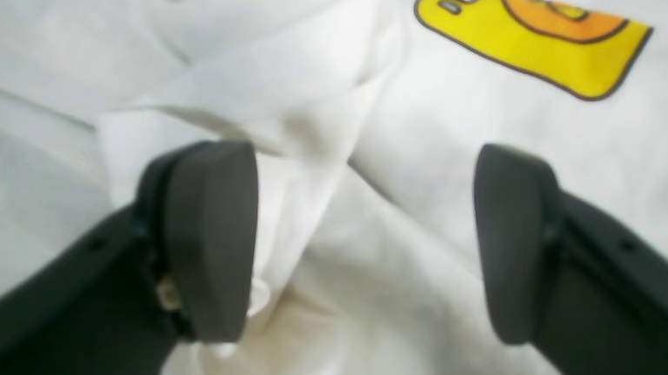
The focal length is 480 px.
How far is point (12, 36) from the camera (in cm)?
25.6
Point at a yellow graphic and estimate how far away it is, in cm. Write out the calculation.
Location: (571, 45)
Edge pixels: (416, 2), (630, 66)
Size in pixels = sqrt((630 - 416)^2 + (66 - 2)^2) = 223 px
Real size: about 8.2 cm
Distance from the camera = focal length * real size / size in pixels = 480 * 8.2 / 223 = 17.7 cm
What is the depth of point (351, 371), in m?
0.178
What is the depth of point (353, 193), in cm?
18.4
